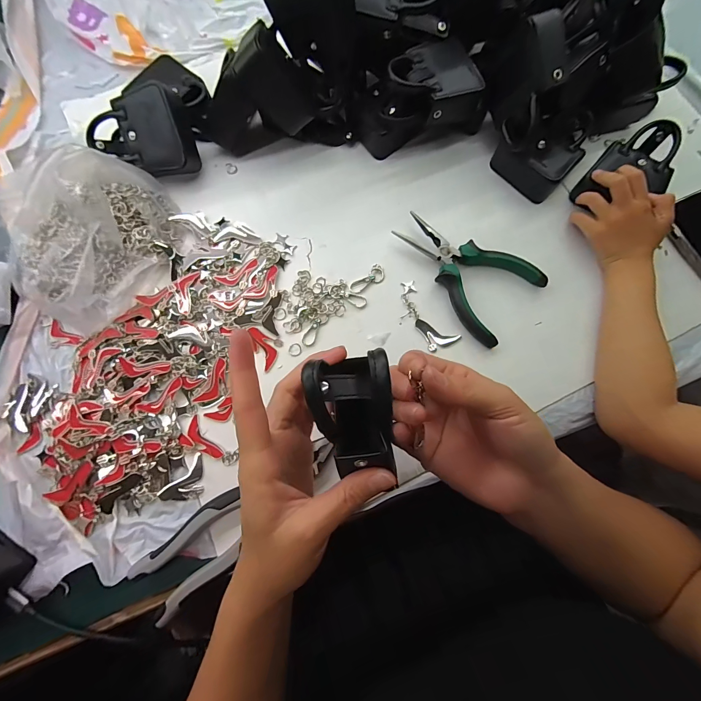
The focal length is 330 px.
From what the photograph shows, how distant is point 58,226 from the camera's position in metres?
0.323

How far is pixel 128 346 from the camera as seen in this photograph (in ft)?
1.067

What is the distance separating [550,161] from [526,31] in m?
0.113

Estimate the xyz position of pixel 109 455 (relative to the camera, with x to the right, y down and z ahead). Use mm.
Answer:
(-218, 95, 301)

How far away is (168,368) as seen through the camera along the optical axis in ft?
1.051

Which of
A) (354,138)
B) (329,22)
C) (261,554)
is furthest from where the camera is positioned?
(354,138)

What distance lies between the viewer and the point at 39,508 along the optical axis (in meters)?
0.285

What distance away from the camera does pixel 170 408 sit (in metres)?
0.316

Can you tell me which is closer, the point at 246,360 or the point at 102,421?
the point at 246,360

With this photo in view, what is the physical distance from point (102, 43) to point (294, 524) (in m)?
0.598

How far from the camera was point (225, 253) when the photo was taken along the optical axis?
35.2 cm

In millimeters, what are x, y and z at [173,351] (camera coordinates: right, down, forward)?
(-172, 1, 324)

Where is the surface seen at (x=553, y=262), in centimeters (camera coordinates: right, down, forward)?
(21.5, -9.4, 35.3)

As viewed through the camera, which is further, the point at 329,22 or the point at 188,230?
the point at 188,230

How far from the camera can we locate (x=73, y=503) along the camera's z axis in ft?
0.962

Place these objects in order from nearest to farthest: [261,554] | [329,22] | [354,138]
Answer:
1. [261,554]
2. [329,22]
3. [354,138]

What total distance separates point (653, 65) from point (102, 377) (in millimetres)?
617

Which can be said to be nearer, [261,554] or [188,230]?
[261,554]

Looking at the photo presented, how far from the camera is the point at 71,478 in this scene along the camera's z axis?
0.296 m

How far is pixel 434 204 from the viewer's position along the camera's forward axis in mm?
373

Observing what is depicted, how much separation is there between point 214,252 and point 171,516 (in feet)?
0.846

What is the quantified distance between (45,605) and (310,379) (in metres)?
0.321

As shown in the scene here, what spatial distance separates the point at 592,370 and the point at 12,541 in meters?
0.543
